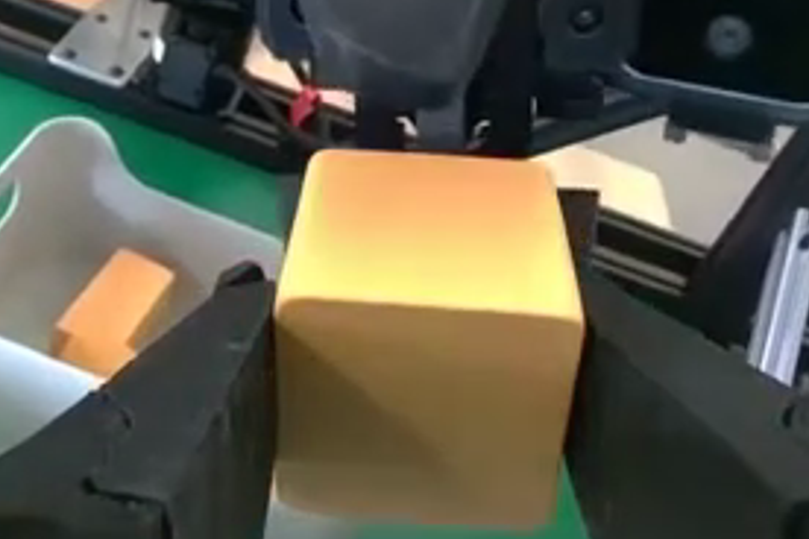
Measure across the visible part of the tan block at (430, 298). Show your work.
Actual size ≈ 4.3 cm
Edge pixels: (417, 519), (439, 156)
Size in the image = sqrt((439 - 417)^2 + (519 - 156)^2) = 364 px
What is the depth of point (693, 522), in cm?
7.2
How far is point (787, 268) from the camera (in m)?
0.56
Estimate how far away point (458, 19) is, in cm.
14.9
